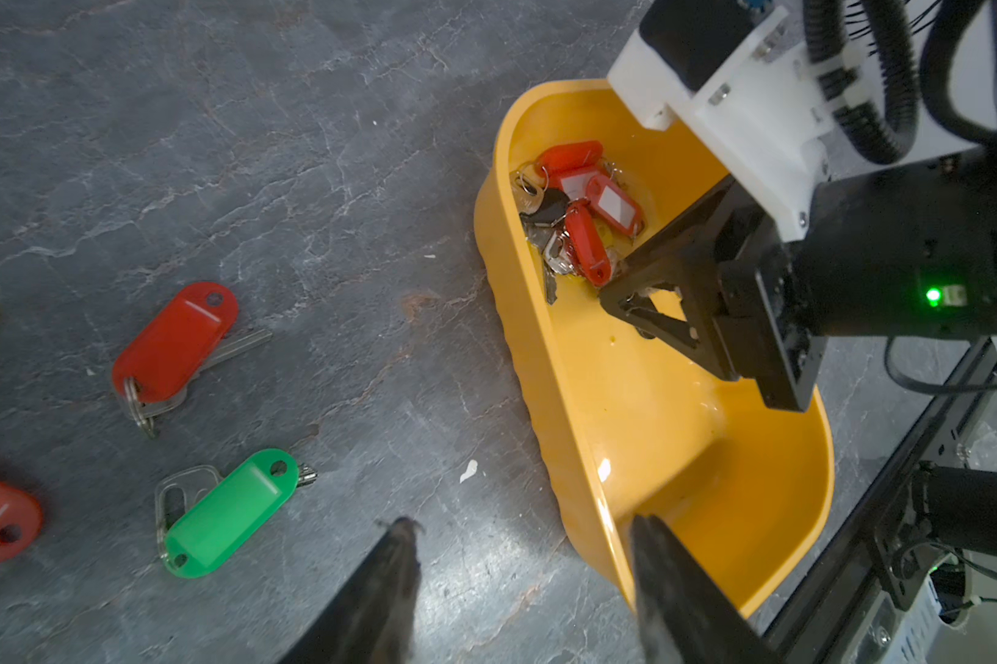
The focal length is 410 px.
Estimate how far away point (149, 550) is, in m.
0.149
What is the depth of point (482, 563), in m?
0.201
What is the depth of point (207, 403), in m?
0.165
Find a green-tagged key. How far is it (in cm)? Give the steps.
Position in the image: (221, 520)
Endpoints: (212, 490), (252, 533)
Span in the image = sqrt((252 - 212)^2 + (533 - 490)^2) = 59 px
Actual span ≈ 2.2 cm
Depth = focal length * actual span / span in the image = 410 * 2.2 / 59 = 15.3 cm
